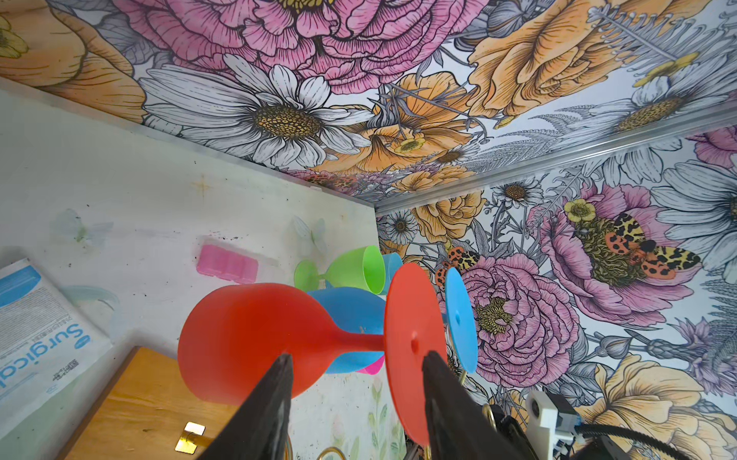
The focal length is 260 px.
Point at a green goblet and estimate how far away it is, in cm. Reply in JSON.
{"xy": [357, 269], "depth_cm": 44.6}
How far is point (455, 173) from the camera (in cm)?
75.9
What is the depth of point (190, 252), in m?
0.37
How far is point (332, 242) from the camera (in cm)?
65.6
